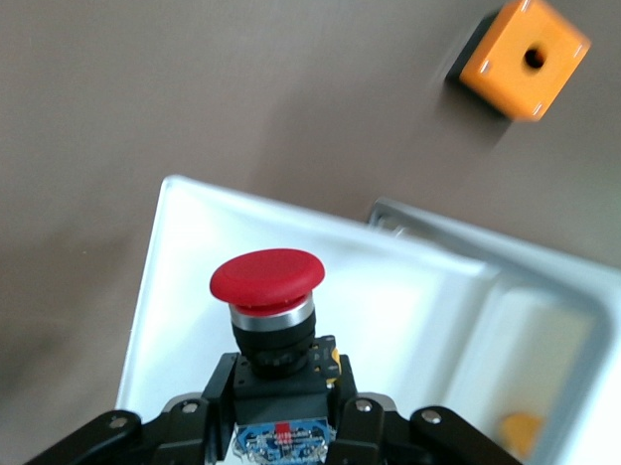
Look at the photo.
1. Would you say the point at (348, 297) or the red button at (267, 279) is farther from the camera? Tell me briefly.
That would be the point at (348, 297).
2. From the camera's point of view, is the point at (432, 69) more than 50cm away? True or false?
False.
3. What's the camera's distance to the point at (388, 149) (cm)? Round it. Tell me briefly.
Somewhere near 40cm.
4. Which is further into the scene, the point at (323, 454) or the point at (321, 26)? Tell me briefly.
The point at (321, 26) is further away.
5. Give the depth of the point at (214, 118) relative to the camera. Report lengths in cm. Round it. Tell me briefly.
It's about 37cm away.
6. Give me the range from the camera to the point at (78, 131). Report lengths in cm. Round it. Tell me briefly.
36cm from the camera.
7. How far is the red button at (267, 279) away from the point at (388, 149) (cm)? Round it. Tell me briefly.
Approximately 31cm.
